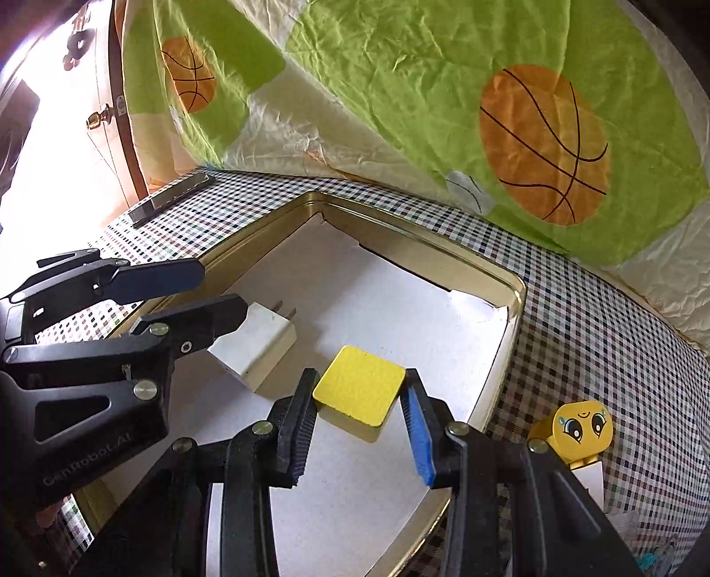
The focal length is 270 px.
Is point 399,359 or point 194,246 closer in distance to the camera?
point 399,359

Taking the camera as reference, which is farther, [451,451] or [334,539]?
[334,539]

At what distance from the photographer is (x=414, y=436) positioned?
3.45 inches

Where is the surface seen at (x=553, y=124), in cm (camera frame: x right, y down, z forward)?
(18.2, -16.9, 16.1)

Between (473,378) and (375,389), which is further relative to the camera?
(473,378)

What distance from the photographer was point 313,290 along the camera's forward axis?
0.681 feet

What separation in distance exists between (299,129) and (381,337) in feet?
0.982

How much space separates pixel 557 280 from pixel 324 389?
0.280m

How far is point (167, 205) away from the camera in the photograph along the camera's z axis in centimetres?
32.4

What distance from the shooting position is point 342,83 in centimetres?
23.1

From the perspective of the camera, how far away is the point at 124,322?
127 mm

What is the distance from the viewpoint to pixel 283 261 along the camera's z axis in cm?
22.0

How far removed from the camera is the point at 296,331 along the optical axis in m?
0.184

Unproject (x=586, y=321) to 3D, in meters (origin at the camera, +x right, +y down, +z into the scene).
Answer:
(0.235, 0.016, 0.207)

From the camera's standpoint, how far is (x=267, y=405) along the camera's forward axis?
148mm

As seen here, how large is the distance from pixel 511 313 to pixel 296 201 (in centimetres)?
19.2

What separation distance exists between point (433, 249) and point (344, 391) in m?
0.142

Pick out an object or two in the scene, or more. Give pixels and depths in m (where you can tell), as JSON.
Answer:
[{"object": "tray", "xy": [515, 311]}, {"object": "yellow square block", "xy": [358, 389], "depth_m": 0.101}]
